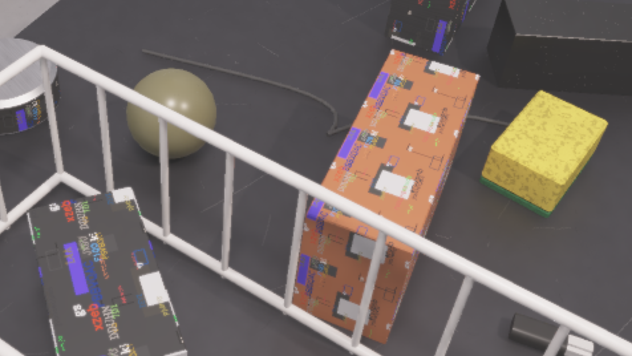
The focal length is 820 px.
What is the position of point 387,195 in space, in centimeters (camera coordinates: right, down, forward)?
(4.1, 1.0, 48.5)

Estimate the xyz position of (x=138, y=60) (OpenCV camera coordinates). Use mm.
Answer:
(-152, -101, 688)

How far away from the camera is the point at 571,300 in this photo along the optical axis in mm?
567

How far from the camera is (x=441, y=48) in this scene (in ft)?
2.395

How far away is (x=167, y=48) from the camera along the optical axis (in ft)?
2.307

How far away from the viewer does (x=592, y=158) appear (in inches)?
26.14

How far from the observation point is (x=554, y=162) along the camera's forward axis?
599mm

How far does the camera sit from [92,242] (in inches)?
18.33

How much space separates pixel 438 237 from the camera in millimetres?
591

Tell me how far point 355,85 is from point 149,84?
0.194 meters

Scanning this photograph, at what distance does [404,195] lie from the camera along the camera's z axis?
48.6 centimetres

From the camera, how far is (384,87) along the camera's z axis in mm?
552

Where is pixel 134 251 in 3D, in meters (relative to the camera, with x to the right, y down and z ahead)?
(-0.104, 0.042, 0.465)
